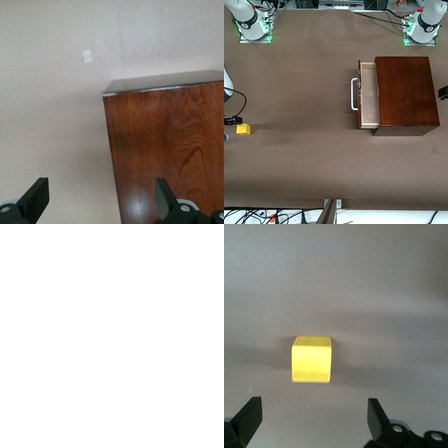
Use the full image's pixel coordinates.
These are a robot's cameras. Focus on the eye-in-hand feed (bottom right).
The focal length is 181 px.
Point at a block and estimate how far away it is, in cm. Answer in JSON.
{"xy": [311, 359], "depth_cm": 22.9}
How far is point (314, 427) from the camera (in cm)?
31.6
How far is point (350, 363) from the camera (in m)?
0.284
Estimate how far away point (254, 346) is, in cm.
27.2
